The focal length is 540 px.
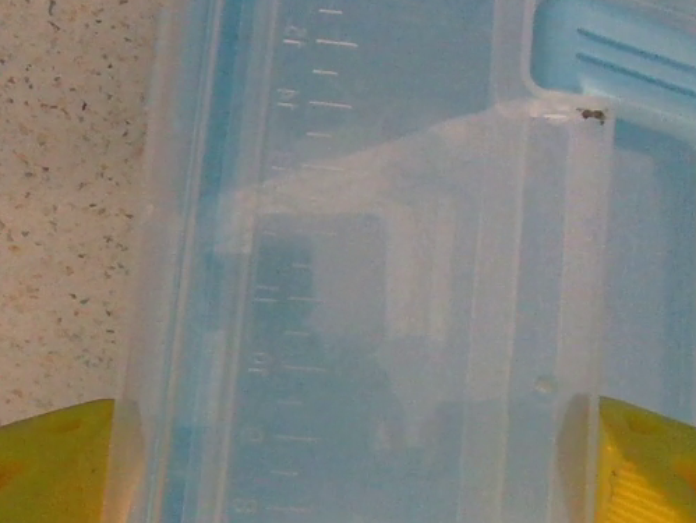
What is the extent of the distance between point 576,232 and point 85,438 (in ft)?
0.646

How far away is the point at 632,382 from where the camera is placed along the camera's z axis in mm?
227

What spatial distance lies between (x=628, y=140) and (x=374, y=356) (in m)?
0.140

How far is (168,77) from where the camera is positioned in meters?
0.201

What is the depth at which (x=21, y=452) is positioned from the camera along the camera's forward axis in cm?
7.2

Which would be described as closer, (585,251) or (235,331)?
(235,331)

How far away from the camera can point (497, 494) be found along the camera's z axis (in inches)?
8.61

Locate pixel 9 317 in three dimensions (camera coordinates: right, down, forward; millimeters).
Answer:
(-121, 20, 192)

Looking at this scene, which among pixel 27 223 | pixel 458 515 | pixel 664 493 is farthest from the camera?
pixel 458 515

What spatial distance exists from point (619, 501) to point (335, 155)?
0.500 ft

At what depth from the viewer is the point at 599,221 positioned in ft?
0.735

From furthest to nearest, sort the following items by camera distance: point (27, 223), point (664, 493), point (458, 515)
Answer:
point (458, 515) > point (27, 223) > point (664, 493)

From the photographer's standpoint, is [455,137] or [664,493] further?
[455,137]

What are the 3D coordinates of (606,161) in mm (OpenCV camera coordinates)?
(107, -42, 225)

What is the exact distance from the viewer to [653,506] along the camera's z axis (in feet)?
0.235

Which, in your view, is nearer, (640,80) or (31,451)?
(31,451)

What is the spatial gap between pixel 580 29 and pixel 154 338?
20.7cm

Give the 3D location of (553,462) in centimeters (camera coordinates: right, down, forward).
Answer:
(8.2, 8.0, 22.3)

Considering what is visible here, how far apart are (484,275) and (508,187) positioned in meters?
0.037

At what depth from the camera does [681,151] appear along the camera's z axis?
0.232m

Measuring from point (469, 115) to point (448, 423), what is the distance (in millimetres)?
121

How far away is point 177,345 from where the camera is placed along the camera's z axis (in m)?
0.197

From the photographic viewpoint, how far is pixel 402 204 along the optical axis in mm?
210
